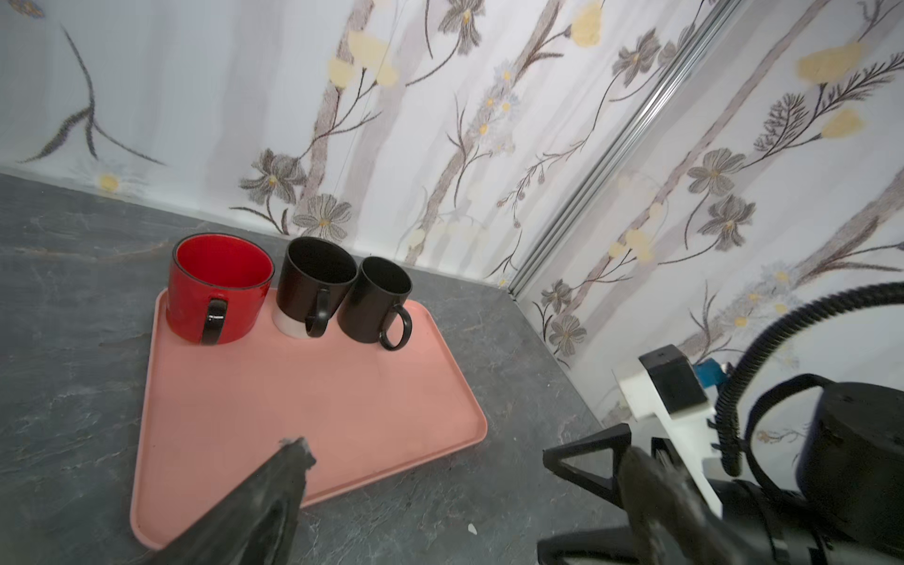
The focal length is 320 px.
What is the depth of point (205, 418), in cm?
29.6
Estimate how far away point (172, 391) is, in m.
0.30
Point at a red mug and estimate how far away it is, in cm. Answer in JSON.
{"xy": [221, 269], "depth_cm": 37.0}
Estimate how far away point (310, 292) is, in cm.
37.0
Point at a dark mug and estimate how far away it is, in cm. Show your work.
Pixel: (384, 295)
Opposite edges: (366, 342), (399, 267)
Span in the image = √((399 - 366)² + (342 - 267)²) = 82 px
Real span ≈ 11.9 cm
Distance from the camera = focal length × real span / span in the image = 320 × 11.9 / 82 = 46.4 cm
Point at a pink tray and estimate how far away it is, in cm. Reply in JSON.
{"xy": [384, 410], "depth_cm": 40.9}
